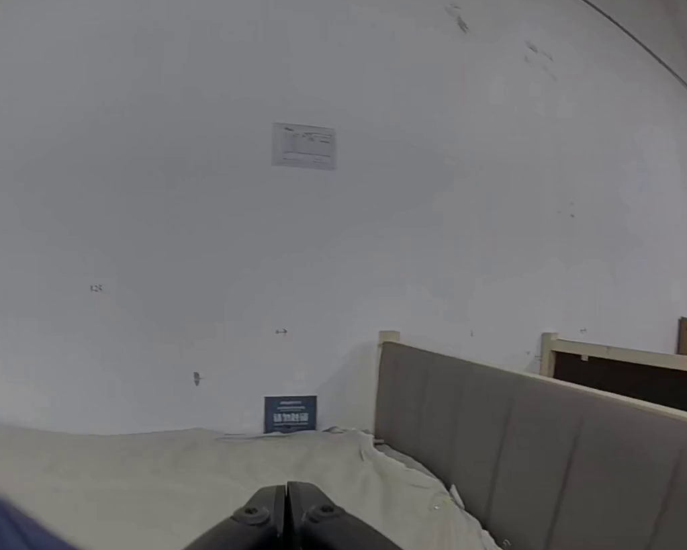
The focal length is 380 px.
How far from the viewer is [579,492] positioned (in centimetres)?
41.0

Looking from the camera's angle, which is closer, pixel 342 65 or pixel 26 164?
pixel 26 164

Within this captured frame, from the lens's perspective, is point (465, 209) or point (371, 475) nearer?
point (371, 475)

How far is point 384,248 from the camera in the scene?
136.3 cm

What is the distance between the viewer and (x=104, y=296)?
3.449 feet

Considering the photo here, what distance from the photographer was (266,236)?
1.23m

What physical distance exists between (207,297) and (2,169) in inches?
35.75

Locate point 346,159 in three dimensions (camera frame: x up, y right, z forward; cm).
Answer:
(41.5, 1.6, 134.1)

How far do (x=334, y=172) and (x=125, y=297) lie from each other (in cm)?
81.9

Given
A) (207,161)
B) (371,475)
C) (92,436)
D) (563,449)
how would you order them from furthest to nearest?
(207,161)
(92,436)
(371,475)
(563,449)

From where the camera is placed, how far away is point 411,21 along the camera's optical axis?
4.916 feet

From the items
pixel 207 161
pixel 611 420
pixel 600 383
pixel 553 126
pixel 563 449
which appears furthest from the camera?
pixel 553 126

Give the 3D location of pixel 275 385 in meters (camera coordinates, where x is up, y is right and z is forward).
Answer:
(-0.364, -0.223, 1.205)

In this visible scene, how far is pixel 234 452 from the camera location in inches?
36.39

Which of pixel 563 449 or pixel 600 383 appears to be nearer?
pixel 563 449

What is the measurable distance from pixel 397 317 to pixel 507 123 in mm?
1061

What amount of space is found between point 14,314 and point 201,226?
72.1 cm

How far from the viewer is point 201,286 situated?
1.16 m

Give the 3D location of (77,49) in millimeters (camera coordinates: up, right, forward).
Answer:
(898, -950, 1048)

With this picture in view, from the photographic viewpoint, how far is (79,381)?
3.274 feet

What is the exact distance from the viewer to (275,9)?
1.30 metres

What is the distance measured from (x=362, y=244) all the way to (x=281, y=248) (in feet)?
0.93

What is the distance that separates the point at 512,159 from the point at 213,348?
4.847ft
